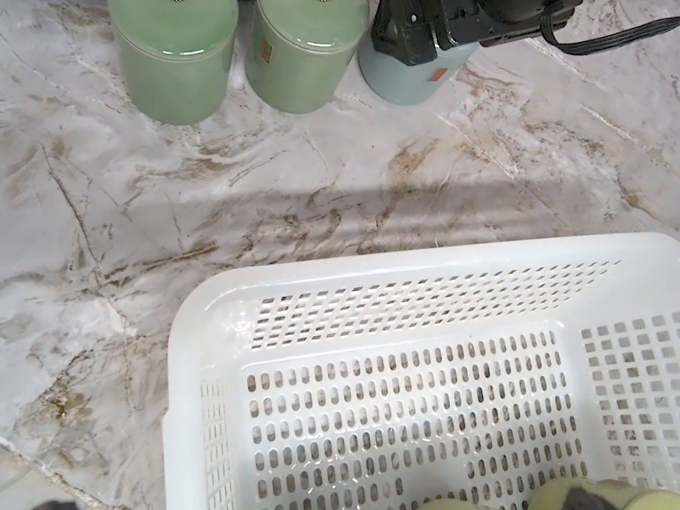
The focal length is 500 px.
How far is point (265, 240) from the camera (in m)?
0.374
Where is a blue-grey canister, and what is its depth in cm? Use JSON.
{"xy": [398, 81], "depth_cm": 41.0}
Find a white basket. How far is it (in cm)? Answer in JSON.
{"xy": [373, 384], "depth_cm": 36.2}
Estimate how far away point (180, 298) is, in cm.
34.7
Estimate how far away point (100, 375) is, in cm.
32.2
